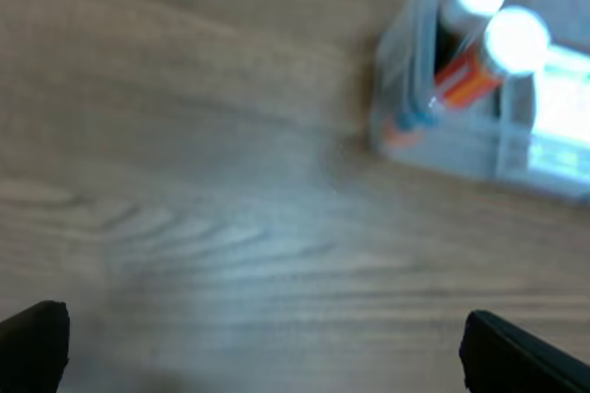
> What direction, left or right, puts the gripper in line with the container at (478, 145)?
Right
> Please estimate how far the container lies ahead of the gripper tips along its pointing axis. Use cm.
Approx. 18.2 cm
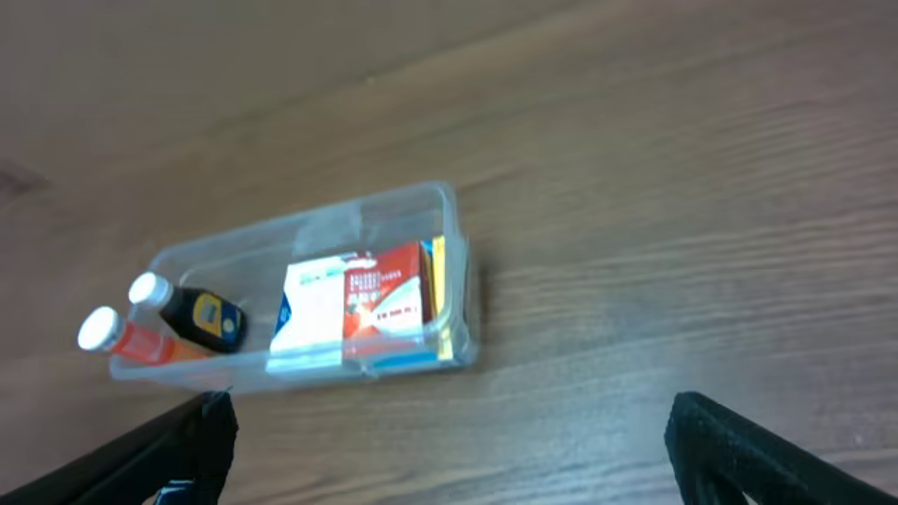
> What direction, left or right, puts the gripper in line with the container at (232, 264)?
Left
> Please estimate how far the container at (232, 264) lies ahead of the gripper tips along its pointing axis. Use cm.
Approx. 34.2 cm
